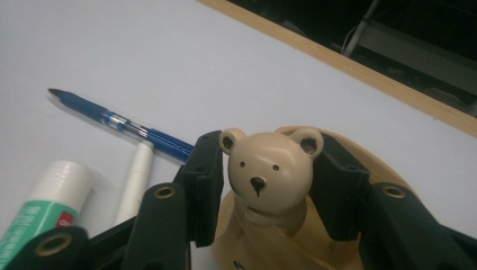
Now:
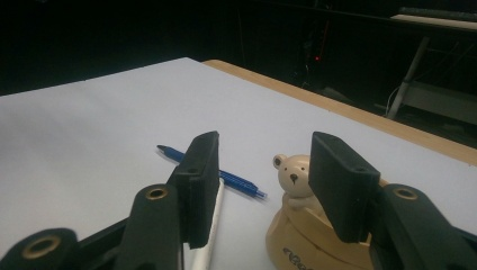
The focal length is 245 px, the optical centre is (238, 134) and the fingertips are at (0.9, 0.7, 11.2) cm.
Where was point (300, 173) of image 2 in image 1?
[271, 177]
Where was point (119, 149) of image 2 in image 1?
out of view
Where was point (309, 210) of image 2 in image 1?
[278, 230]
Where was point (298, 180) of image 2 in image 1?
[266, 190]
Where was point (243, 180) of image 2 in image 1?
[180, 143]
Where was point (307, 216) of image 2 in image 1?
[273, 237]
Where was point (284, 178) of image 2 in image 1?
[239, 180]
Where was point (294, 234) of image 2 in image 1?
[248, 250]
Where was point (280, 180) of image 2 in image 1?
[232, 180]
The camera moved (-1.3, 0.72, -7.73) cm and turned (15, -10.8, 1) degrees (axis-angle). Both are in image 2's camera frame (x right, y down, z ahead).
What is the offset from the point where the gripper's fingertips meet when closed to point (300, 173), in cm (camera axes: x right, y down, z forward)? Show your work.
In image 1: (271, 177)
Lens distortion: small
Without the rotation = (271, 177) rotated by (-15, 10.8, -1) degrees = (327, 251)
Disparity in y = 251 - 173 = 78 px
Pixels from centre = 251 - 134 = 117 px
Depth = (focal length * move down - pixels from centre * move ahead) / disparity = (245 * 0.72 - 117 * (-7.73)) / 78 = (176.4 - (-904.41)) / 78 = 1080.81 / 78 = 13.9 cm
Right of the camera = (x - centre x) * depth / focal length = (300 - 238) * 13.9 / 245 = 3.5 cm
Down from the camera = (y - centre y) * depth / focal length = (173 - 134) * 13.9 / 245 = 2.2 cm
Offset = (right, down, depth) - fingertips = (3.5, 2.2, 13.9) - (0.9, 0.7, 11.2) = (2.6, 1.5, 2.7) cm
Between the fingers? no
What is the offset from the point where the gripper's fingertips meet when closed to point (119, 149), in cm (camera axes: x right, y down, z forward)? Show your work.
In image 1: out of view, so can't triangulate
Estimated depth ~ 30.7 cm
Right of the camera = (x - centre x) * depth / focal length = (119 - 238) * 30.7 / 245 = -14.9 cm
Down from the camera = (y - centre y) * depth / focal length = (149 - 134) * 30.7 / 245 = 1.9 cm
Offset = (right, down, depth) - fingertips = (-14.9, 1.9, 30.7) - (0.9, 0.7, 11.2) = (-15.8, 1.2, 19.5) cm
Between the fingers? no
